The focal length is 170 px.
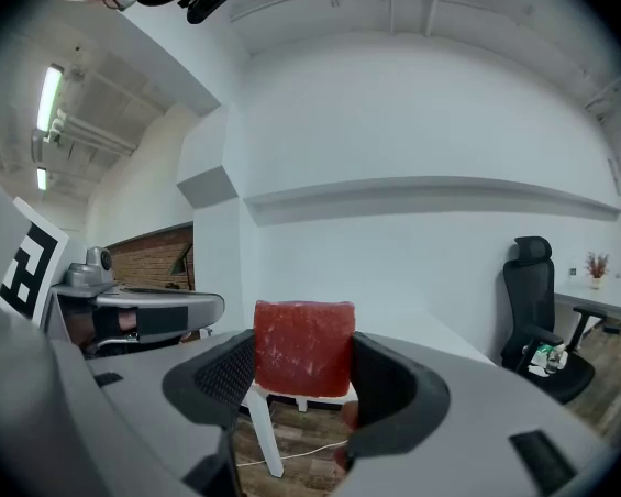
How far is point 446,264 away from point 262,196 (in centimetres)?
114.3

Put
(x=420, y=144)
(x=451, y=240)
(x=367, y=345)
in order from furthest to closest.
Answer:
(x=451, y=240) > (x=420, y=144) > (x=367, y=345)

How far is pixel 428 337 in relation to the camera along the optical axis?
61.8 centimetres

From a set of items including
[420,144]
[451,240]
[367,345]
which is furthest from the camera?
[451,240]

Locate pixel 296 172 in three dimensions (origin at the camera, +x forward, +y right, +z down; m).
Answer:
(0.851, -0.077, -0.414)

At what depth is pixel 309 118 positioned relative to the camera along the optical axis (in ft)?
2.80

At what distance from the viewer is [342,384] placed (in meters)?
0.10

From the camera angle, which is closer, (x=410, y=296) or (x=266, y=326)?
(x=266, y=326)

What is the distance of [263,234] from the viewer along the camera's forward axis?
1.05 metres

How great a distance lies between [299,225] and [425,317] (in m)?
0.90

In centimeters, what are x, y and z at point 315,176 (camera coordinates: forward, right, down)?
(82.6, 2.9, -37.6)

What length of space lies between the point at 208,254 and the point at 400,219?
1.16 meters

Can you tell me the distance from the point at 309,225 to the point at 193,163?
800 mm

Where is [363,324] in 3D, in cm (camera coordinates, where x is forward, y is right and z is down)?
(76.0, 26.1, 37.8)

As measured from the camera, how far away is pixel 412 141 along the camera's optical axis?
2.378 ft

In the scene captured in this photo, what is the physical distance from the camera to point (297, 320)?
0.333 feet

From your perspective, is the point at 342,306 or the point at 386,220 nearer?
the point at 342,306

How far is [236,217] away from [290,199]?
0.35 meters

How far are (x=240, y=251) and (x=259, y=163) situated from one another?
1.737ft

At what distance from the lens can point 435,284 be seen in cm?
81.2

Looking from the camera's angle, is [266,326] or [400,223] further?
[400,223]

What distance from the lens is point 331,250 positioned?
3.129 feet

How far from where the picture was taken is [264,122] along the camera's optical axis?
36.07 inches
